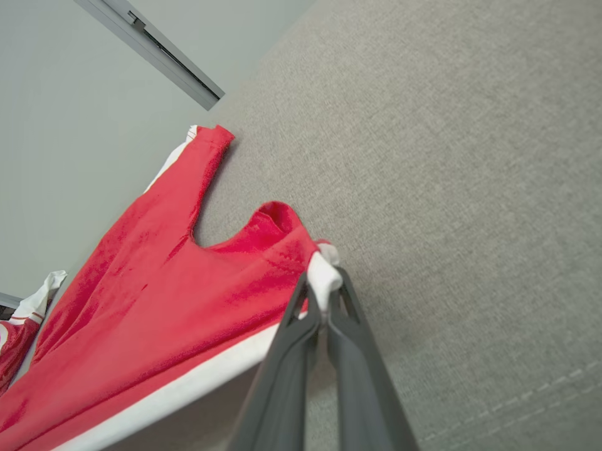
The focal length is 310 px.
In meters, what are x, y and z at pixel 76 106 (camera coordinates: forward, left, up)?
(0.742, 0.511, 0.270)

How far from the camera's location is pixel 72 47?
2.194 ft

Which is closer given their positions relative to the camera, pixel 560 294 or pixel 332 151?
pixel 560 294

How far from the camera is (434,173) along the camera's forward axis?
15.4 cm

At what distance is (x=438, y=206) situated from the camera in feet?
0.48

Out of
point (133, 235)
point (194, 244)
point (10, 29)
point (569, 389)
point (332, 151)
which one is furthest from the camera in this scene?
point (10, 29)

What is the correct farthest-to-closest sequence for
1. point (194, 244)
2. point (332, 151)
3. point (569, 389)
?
point (194, 244) > point (332, 151) > point (569, 389)

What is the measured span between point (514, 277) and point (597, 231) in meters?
0.03

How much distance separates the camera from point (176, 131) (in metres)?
0.82

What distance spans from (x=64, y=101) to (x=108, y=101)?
0.09m

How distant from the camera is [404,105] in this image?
18.6 centimetres

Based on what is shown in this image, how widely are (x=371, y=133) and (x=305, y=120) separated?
0.07m

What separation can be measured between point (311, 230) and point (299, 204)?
25 millimetres

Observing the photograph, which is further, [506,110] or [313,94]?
[313,94]

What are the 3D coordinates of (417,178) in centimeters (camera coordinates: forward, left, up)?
(15.9, -6.1, 2.4)

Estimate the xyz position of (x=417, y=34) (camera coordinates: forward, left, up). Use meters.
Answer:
(0.208, -0.077, 0.126)

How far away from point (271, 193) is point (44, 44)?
73.5 cm

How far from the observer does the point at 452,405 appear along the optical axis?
10.8 centimetres

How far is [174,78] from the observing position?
0.75 meters

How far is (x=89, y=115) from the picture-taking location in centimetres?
75.9

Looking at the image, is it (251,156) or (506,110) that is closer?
(506,110)

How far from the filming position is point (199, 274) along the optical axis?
219 millimetres

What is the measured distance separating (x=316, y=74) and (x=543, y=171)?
0.649 feet
